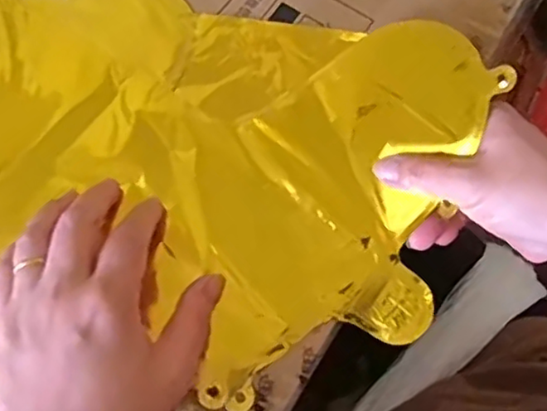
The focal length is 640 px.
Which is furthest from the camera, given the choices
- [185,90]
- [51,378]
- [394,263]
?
[185,90]

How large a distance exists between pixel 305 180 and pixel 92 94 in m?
0.143

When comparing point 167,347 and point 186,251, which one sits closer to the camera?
point 167,347

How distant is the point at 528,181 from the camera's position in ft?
0.999

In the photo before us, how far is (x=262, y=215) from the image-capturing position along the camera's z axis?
37.3 cm

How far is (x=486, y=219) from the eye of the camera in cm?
32.4

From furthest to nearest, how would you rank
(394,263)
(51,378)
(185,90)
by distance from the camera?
(185,90)
(394,263)
(51,378)

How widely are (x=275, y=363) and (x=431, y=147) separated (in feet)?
0.473

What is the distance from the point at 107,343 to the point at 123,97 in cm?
16.0

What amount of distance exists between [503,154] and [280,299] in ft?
0.470

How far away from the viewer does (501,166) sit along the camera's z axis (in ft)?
1.029

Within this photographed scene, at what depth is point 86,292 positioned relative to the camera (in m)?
0.301

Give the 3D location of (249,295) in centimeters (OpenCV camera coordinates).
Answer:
(-1.2, 4.8, 36.3)

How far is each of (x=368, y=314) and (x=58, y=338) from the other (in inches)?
6.21

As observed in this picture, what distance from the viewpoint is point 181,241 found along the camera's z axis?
370 millimetres

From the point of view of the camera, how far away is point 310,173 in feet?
1.233

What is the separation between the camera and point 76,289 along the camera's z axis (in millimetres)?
304

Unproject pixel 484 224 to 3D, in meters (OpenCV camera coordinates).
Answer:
(0.110, 0.009, 0.328)

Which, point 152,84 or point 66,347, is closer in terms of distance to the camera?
point 66,347

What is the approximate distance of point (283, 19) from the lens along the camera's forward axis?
16.44 inches

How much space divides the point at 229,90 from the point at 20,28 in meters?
0.143

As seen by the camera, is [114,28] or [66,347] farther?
[114,28]

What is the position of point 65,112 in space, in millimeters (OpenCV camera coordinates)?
(-127, -58, 393)
